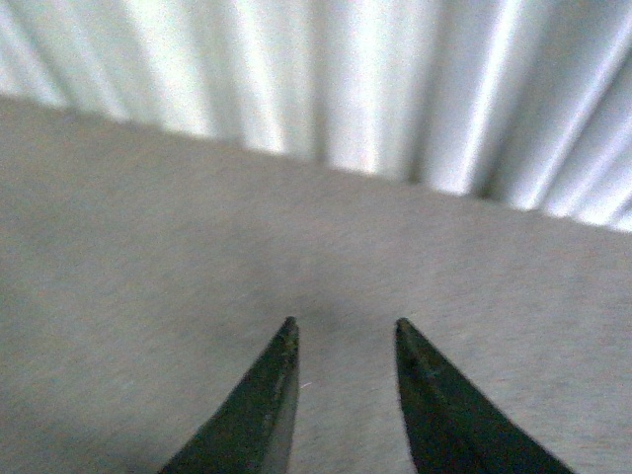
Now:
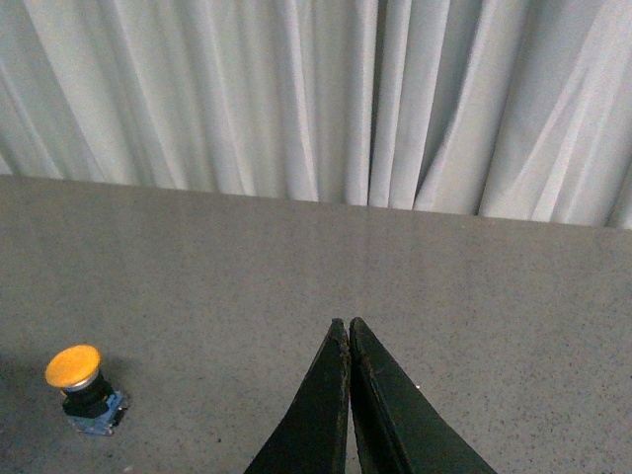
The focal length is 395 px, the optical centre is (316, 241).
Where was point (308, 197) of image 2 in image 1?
[452, 188]
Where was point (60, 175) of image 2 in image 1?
[125, 119]
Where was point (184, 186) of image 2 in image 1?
[281, 150]
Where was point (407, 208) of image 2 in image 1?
[595, 223]
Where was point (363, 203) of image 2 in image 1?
[531, 207]
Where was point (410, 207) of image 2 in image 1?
[602, 223]
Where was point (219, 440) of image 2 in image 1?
out of view
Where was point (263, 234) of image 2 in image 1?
[400, 249]
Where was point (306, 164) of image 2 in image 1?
[464, 150]
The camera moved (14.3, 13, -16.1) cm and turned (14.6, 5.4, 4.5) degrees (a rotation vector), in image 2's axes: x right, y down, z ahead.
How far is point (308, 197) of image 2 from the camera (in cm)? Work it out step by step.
In image 1: (452, 188)
Lens distortion: small
Corrected for the turn = (452, 188) rotated by (-14.6, -5.4, -4.5) degrees = (410, 280)
Shift in x = 410 - 308 = 102 px
Pixels from centre = 410 - 316 = 94 px
Depth = (focal length * move right - pixels from centre * move ahead) / shift = (395 * 14.3 - 94 * (-16.1)) / 102 = (5648.5 - (-1513.4)) / 102 = 7161.9 / 102 = 70.2 cm
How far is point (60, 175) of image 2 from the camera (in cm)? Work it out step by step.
In image 1: (125, 119)
Lens distortion: small
Corrected for the turn = (125, 119) rotated by (-14.6, -5.4, -4.5) degrees = (80, 237)
Shift in y = 237 - 175 = 62 px
Pixels from centre = 237 - 241 = -4 px
Depth = (focal length * move down - pixels from centre * move ahead) / shift = (395 * 13 - (-4) * (-16.1)) / 62 = (5135 - 64.4) / 62 = 5070.6 / 62 = 81.8 cm
